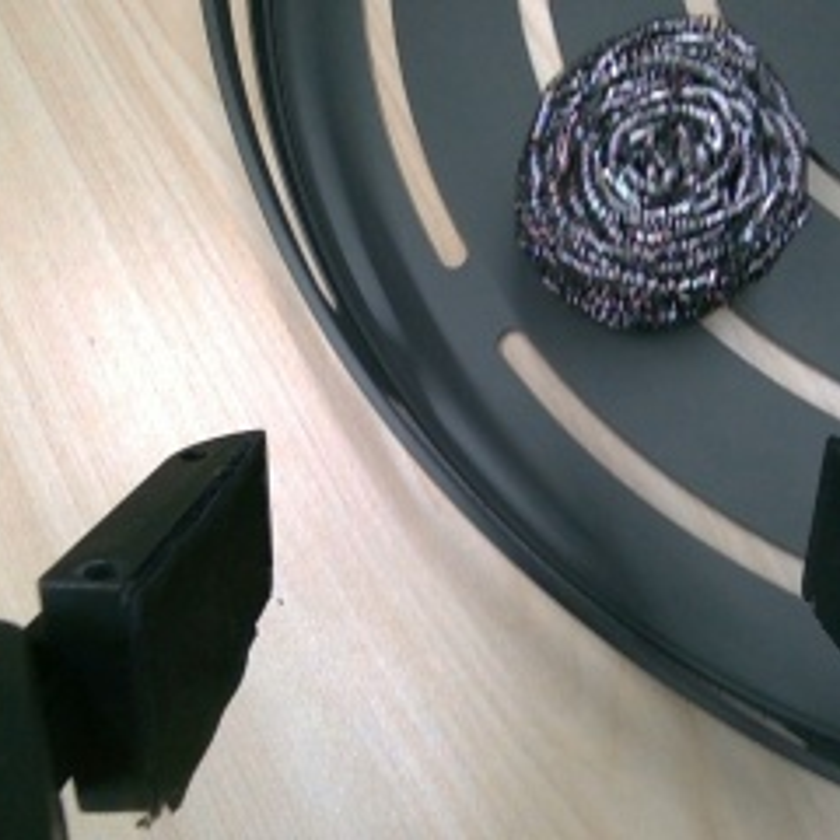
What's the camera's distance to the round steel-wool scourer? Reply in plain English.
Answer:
From where the picture was taken, the round steel-wool scourer is about 0.146 metres away.
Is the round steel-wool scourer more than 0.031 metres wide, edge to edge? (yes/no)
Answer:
yes
